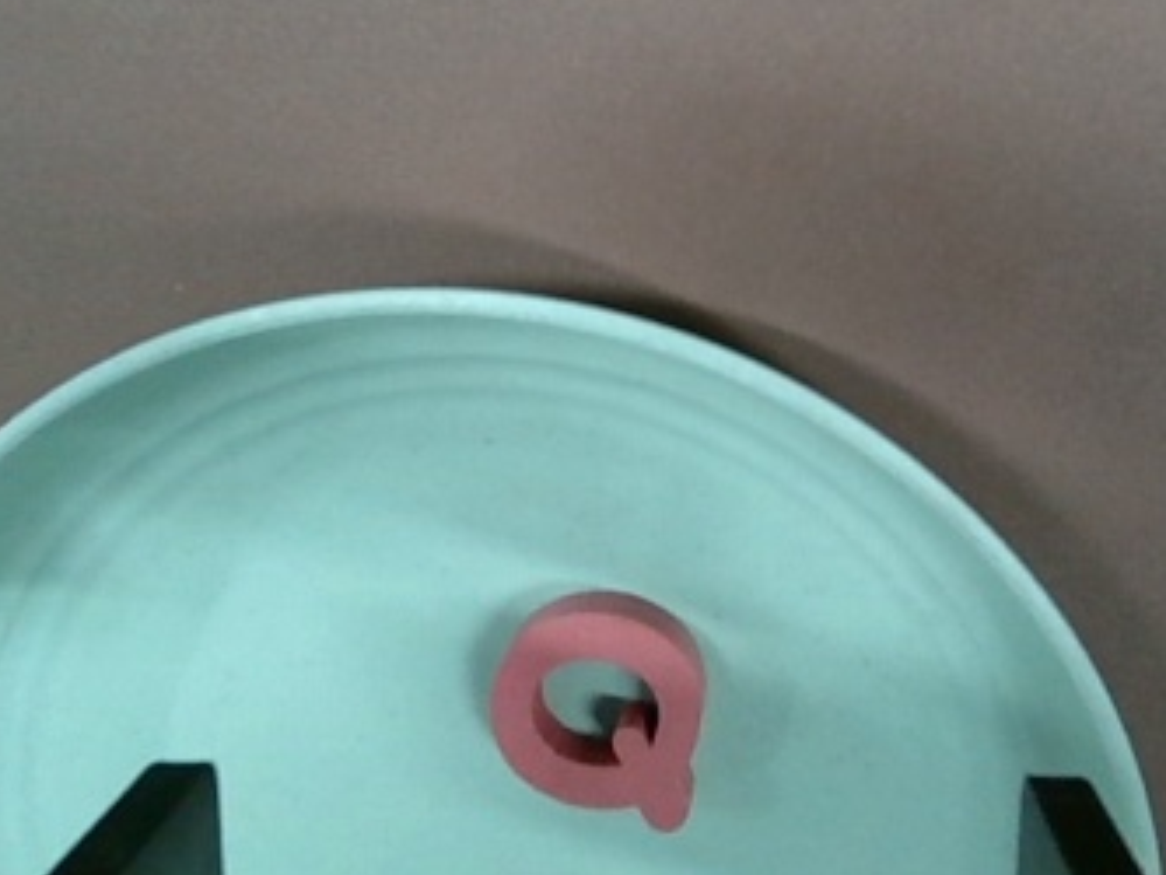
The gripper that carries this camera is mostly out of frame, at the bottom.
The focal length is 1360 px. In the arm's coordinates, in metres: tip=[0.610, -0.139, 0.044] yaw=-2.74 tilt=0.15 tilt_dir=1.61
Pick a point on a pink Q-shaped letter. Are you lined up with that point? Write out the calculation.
Pink Q-shaped letter: pixel (607, 712)
Spot straight below the gripper: (652, 686)
Offset right in the image ≈ -0.008 m
Offset up in the image ≈ -0.008 m
Image right, in the arm's axes = (cos(yaw), sin(yaw)) = (cos(-2.74), sin(-2.74)) = (-0.920, -0.391)
Image up, in the arm's axes = (-sin(yaw), cos(yaw)) = (0.391, -0.920)
Move = offset right × image right + offset up × image up = -0.008 × (-0.920, -0.391) + (-0.008) × (0.391, -0.920) = (0.004, 0.010) m
Target = tip + move = (0.610, -0.139) + (0.004, 0.010) = (0.614, -0.129) m
Distance to move = √(0.004² + 0.010²) = 0.011 m
Lined up (within 0.02 m)? 0.011 < 0.02, so yes
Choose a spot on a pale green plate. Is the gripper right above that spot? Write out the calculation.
Pale green plate: pixel (106, 565)
Spot straight below the gripper: (652, 686)
Offset right in the image ≈ -0.084 m
Offset up in the image ≈ 0.017 m
Image right, in the arm's axes = (cos(yaw), sin(yaw)) = (cos(-2.74), sin(-2.74)) = (-0.920, -0.391)
Image up, in the arm's axes = (-sin(yaw), cos(yaw)) = (0.391, -0.920)
Move = offset right × image right + offset up × image up = -0.084 × (-0.920, -0.391) + 0.017 × (0.391, -0.920) = (0.084, 0.017) m
Target = tip + move = (0.610, -0.139) + (0.084, 0.017) = (0.694, -0.122) m
Distance to move = √(0.084² + 0.017²) = 0.086 m
Lined up (within 0.02 m)? 0.086 ≥ 0.02, so no
